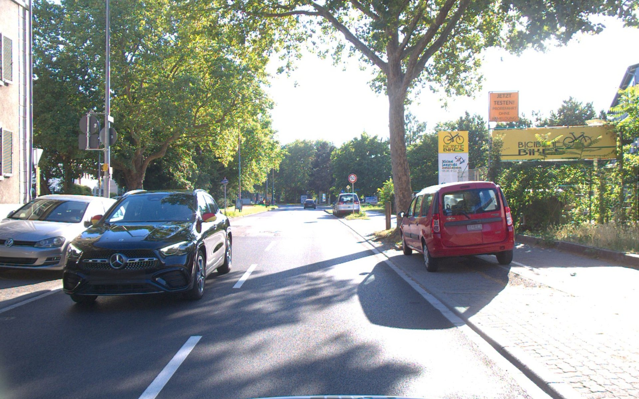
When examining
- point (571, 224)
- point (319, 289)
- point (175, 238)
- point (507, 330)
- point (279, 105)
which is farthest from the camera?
point (279, 105)

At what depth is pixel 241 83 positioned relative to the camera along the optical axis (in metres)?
41.2

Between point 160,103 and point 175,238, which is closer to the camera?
point 175,238

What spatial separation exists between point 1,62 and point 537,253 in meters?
16.4

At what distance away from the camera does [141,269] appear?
24.4 feet

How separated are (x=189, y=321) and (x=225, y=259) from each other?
150 inches

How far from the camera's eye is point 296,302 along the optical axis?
298 inches

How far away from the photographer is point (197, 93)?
3943 centimetres

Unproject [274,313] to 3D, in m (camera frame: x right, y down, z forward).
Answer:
(-0.65, 1.44, 6.94)

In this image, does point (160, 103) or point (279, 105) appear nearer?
point (160, 103)

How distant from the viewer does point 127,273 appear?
7457 mm

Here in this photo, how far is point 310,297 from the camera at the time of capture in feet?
26.0

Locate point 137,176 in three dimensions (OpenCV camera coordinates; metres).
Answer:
(-15.77, -1.60, 45.41)

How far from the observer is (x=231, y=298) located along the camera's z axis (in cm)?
788

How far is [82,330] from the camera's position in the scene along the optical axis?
20.5 feet

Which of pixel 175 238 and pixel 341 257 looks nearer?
pixel 175 238

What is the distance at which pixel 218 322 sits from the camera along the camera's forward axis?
6.40m

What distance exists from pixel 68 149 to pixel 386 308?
32.7 metres

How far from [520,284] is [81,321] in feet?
21.1

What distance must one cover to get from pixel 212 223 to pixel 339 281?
7.88 feet

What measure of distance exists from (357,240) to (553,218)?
6.47m

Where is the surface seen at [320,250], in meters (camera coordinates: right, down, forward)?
(-0.10, 1.41, 14.66)

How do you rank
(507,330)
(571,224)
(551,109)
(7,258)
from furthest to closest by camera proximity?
1. (551,109)
2. (571,224)
3. (7,258)
4. (507,330)
